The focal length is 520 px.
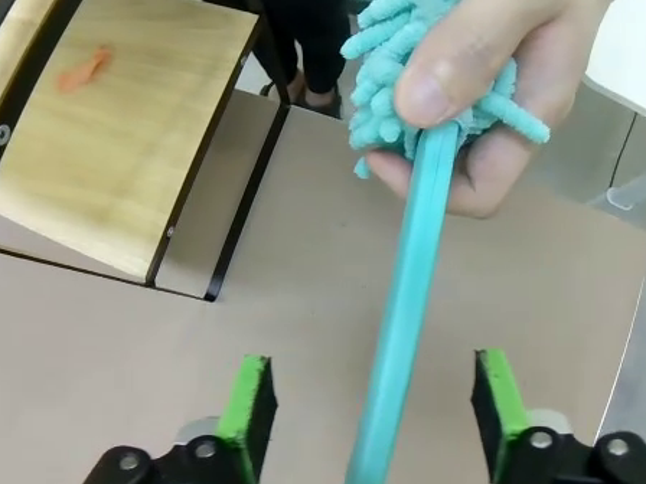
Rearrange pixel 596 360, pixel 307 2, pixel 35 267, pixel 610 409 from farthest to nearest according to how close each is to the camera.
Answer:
pixel 610 409
pixel 307 2
pixel 35 267
pixel 596 360

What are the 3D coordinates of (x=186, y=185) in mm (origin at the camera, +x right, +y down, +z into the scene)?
(-90, -37, 333)

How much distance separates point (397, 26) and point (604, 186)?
1.354m

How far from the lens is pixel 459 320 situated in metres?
0.463

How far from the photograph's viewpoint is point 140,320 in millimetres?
481

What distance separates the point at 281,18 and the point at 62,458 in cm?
70.2

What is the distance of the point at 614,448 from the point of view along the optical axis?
0.286 ft

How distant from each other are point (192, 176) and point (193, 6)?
0.131 metres

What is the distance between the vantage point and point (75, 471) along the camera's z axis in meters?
0.462

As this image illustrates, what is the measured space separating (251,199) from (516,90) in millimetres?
357

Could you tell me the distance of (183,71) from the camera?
0.341 metres

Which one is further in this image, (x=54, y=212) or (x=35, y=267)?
(x=35, y=267)

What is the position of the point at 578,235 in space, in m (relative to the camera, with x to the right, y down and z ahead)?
(0.250, -0.004, 0.468)

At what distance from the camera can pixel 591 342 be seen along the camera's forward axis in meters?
0.453

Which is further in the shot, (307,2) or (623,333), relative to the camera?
(307,2)

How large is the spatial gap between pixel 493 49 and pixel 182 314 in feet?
1.350

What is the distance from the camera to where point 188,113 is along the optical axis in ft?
1.103

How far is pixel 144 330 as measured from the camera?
47.9 cm

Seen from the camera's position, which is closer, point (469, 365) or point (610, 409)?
point (469, 365)

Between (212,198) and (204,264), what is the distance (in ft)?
0.211

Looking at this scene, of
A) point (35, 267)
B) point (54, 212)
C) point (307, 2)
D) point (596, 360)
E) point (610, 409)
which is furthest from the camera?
point (610, 409)

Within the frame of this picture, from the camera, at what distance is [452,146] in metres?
0.149

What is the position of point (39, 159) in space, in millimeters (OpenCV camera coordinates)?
(-207, -58, 338)
